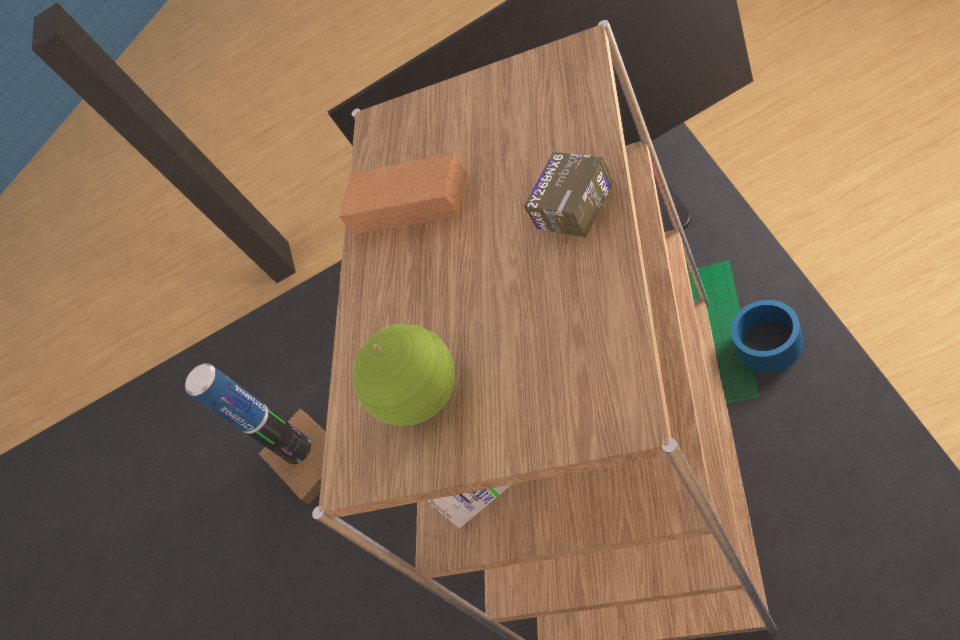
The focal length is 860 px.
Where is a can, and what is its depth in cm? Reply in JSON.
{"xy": [225, 397], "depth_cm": 127.1}
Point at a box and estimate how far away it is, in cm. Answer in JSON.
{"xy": [569, 193], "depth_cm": 74.2}
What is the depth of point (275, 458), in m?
1.473
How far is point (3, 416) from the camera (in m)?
2.919
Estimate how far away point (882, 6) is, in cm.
231.2
